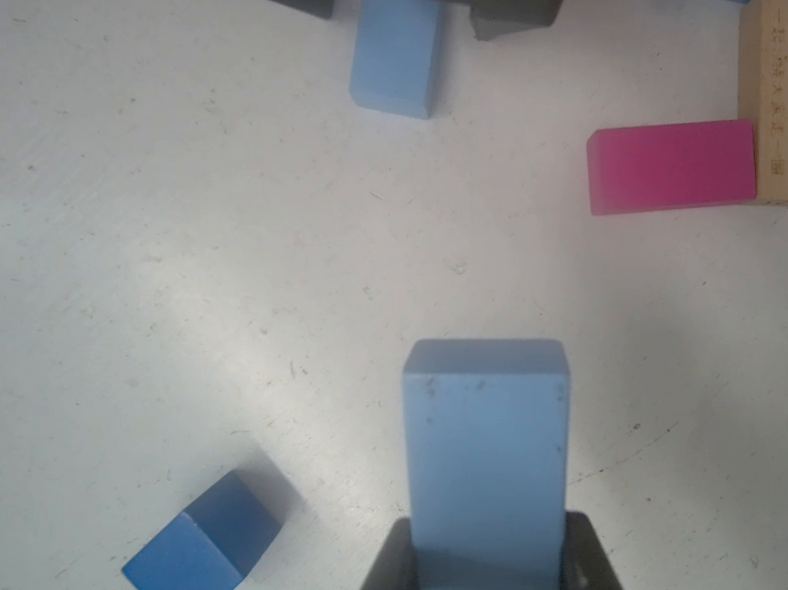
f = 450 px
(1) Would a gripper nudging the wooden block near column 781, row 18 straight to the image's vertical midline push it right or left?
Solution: Left
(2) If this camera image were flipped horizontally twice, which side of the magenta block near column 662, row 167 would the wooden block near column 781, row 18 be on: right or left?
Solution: Right
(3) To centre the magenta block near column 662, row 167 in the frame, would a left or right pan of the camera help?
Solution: Right
